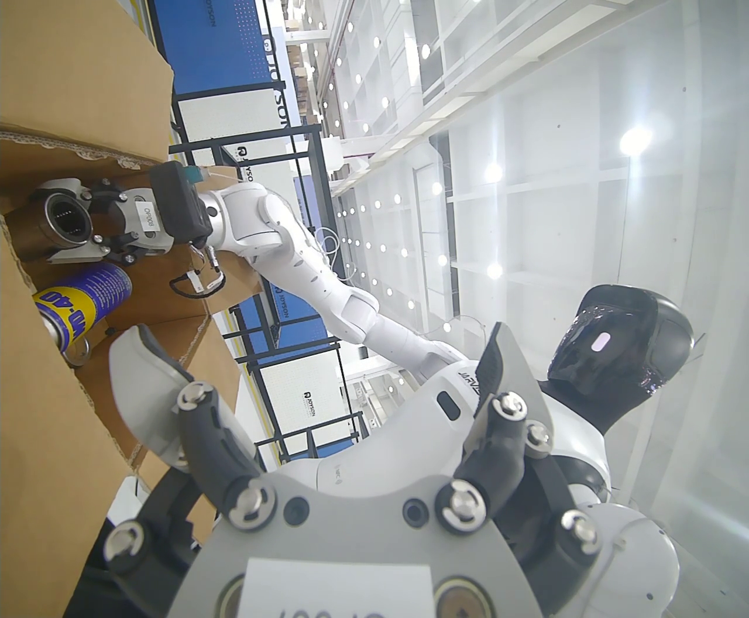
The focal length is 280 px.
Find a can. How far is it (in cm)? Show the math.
Position in the image: (82, 299)
Edges: (73, 275), (98, 321)
Apparent size = sqrt((98 - 73)**2 + (321 - 275)**2) = 52 px
Actual size ~ 5.8 cm
Depth = focal length * actual size / apparent size = 280 * 5.8 / 52 = 31.2 cm
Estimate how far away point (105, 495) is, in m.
0.158
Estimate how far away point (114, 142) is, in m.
0.240
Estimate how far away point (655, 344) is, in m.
0.409
